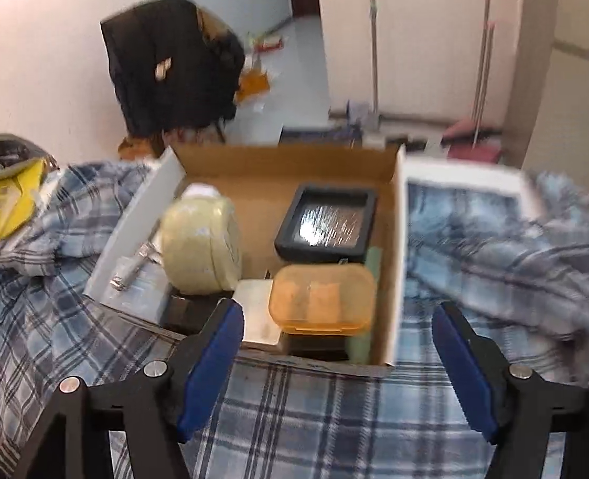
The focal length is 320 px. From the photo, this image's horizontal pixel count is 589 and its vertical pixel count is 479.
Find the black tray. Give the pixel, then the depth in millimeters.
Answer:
[328, 222], 255 millimeters

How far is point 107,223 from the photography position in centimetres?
31.5

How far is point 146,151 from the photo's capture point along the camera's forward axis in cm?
164.9

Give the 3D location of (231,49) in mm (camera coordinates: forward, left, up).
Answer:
(1174, 290, 789)

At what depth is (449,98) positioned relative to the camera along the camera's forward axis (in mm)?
1341

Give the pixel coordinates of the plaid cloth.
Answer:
[309, 446]

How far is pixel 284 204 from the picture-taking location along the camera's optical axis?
0.977 ft

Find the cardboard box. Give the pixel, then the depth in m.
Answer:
[284, 169], 0.309 m

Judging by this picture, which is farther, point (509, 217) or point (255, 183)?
point (255, 183)

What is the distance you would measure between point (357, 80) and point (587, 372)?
5.292 feet

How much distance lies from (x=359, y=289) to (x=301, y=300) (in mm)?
34

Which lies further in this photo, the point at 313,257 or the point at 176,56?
the point at 176,56

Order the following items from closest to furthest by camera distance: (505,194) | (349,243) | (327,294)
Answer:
(327,294), (349,243), (505,194)

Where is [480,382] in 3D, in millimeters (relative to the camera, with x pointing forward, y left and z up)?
(65, -45, -37)

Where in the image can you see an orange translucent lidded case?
[320,298]

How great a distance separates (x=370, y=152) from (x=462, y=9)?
132.2 cm

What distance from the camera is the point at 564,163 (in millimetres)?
909

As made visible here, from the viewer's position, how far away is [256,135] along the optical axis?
1.753 metres

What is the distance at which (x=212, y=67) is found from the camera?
3.977ft

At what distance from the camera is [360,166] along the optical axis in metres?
0.282

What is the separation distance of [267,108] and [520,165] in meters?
1.522
